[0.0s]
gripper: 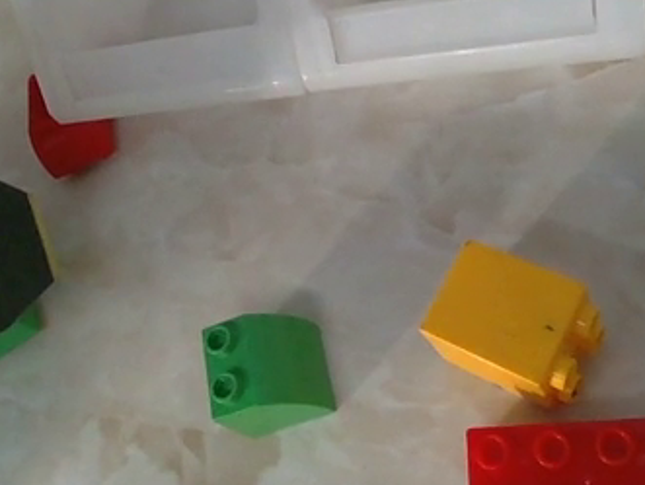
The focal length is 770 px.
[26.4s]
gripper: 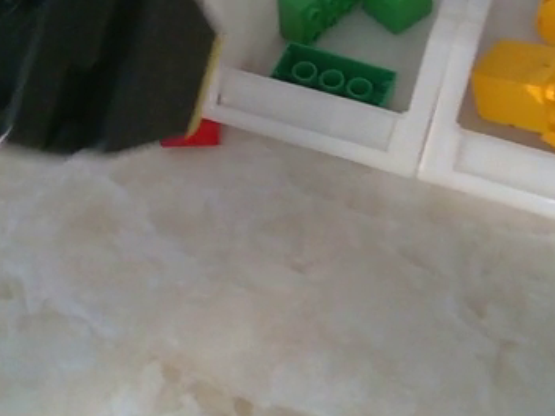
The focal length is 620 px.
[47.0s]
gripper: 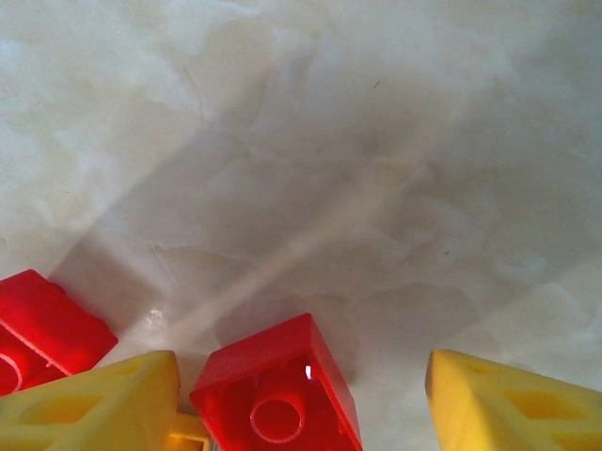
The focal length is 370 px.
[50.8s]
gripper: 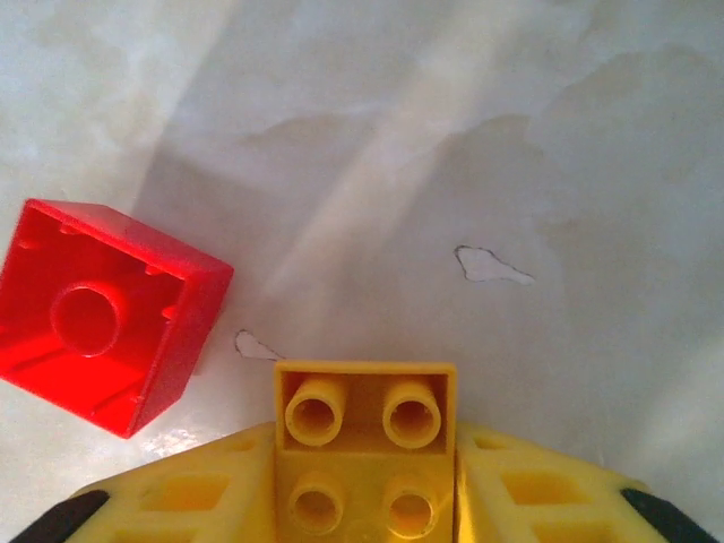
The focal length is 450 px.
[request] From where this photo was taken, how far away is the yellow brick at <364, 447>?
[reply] About 8.0 centimeters from the camera.
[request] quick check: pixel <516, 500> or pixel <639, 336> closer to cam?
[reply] The closer one is pixel <516, 500>.
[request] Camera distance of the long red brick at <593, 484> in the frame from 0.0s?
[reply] That's 20.1 centimeters.
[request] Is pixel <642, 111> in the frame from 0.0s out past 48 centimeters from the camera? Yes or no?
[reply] No.
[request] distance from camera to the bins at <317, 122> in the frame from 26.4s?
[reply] It's about 30.5 centimeters away.
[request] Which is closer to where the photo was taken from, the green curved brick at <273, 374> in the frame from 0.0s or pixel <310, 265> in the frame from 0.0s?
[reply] The green curved brick at <273, 374> in the frame from 0.0s sits closer.
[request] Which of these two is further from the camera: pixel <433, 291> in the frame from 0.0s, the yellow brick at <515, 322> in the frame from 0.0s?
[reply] Pixel <433, 291> in the frame from 0.0s is the farther one.
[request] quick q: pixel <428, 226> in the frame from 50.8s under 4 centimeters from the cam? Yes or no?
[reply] No.
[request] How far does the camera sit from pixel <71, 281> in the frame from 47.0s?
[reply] I'd estimate 10.7 centimeters.
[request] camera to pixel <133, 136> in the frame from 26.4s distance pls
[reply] I'd estimate 17.2 centimeters.
